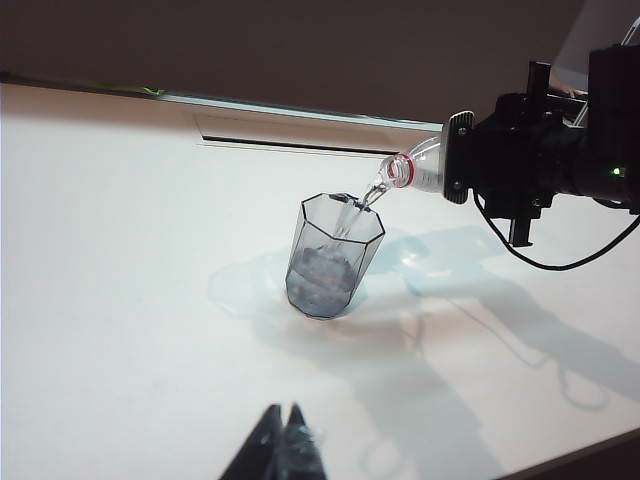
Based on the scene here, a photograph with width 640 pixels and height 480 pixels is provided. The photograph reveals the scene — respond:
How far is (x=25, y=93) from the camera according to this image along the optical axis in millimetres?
669

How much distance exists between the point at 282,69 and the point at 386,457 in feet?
2.221

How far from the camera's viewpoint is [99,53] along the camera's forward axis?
0.697 metres

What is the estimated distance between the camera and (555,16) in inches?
37.29

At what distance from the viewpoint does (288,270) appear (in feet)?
1.492

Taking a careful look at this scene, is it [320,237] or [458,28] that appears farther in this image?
[458,28]

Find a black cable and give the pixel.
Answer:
(558, 268)

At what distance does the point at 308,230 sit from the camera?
0.399 m

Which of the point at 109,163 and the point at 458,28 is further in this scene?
the point at 458,28

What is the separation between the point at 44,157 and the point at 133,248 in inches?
7.94

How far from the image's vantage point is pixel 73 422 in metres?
0.308

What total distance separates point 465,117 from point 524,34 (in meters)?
0.709

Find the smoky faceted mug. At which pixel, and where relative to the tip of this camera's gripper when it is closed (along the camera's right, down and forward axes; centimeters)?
(330, 262), offset (1.1, -1.9, 31.4)

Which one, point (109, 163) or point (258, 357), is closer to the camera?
point (258, 357)

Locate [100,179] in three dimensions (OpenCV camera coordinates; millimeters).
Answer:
(-272, -74, 544)

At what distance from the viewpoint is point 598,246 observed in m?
0.770

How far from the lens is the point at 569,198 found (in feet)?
3.035

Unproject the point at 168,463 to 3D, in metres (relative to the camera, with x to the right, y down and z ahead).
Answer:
(-0.106, 0.148, 0.303)

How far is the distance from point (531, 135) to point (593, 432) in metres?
0.282
